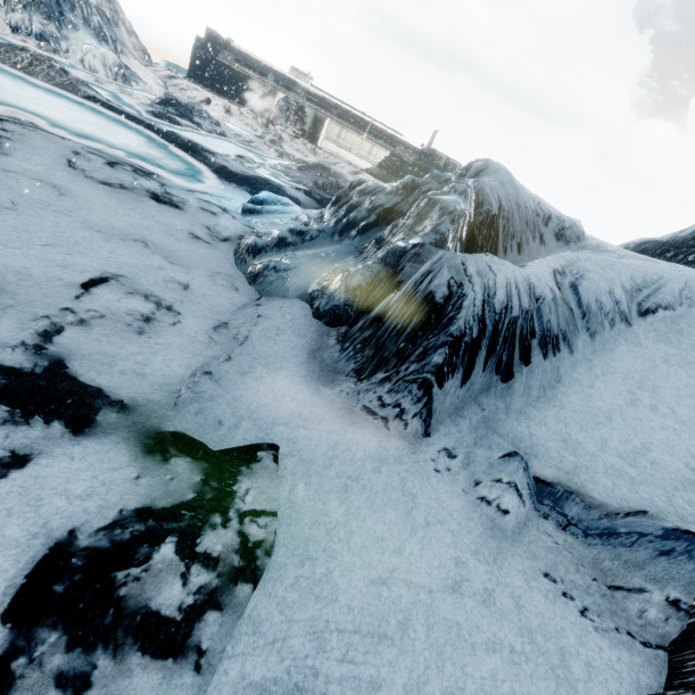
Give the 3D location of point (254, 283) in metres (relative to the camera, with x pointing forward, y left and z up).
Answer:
(9.17, 2.35, 1.61)

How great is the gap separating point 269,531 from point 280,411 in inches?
70.6

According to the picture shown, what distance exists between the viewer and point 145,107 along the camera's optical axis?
21.3 metres

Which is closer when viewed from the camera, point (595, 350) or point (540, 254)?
point (595, 350)

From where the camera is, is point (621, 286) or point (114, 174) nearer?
point (621, 286)

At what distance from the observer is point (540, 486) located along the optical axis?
175 inches

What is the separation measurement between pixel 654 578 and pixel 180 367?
6.28m

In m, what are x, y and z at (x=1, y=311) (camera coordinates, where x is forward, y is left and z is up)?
(4.98, 4.72, 0.50)

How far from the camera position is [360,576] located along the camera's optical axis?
3.56 meters

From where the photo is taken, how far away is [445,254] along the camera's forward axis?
5718 mm

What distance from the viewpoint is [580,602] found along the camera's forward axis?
3469 millimetres

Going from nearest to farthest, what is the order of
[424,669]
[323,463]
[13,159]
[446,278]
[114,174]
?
[424,669]
[323,463]
[446,278]
[13,159]
[114,174]

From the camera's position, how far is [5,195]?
24.7 feet

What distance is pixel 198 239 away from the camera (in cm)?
1002

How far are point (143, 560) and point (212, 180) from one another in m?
16.1

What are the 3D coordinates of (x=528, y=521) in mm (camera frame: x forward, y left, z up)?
(4213, -2087, -2004)

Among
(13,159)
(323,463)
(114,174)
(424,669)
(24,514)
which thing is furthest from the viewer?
(114,174)

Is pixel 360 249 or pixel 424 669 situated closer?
pixel 424 669

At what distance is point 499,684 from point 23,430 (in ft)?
16.1

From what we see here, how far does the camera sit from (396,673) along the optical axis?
296 cm

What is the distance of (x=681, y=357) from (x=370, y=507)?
6.57m

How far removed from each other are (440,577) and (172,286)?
696 centimetres

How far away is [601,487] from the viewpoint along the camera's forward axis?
175 inches
